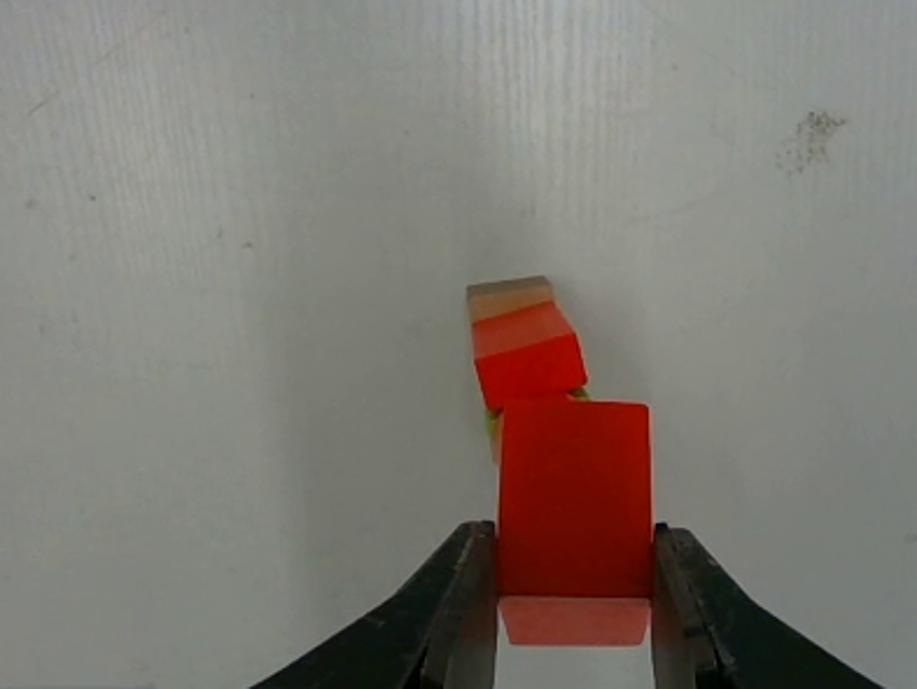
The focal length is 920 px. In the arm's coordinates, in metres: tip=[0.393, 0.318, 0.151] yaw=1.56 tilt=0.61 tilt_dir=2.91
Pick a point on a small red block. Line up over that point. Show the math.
Small red block: pixel (577, 498)
Going straight down, the gripper lands at: (573, 545)
Offset right in the image ≈ 0.001 m
Offset up in the image ≈ 0.008 m
Image right, in the arm's axes = (cos(yaw), sin(yaw)) = (cos(1.56), sin(1.56)) = (0.011, 1.000)
Image up, in the arm's axes = (-sin(yaw), cos(yaw)) = (-1.000, 0.011)
Move = offset right × image right + offset up × image up = 0.001 × (0.011, 1.000) + 0.008 × (-1.000, 0.011) = (-0.008, 0.001) m
Target = tip + move = (0.393, 0.318) + (-0.008, 0.001) = (0.385, 0.319) m
Length of the move = √((-0.008)² + 0.001²) = 0.008 m
Lined up already (within 0.02 m)? 0.008 < 0.02, so yes
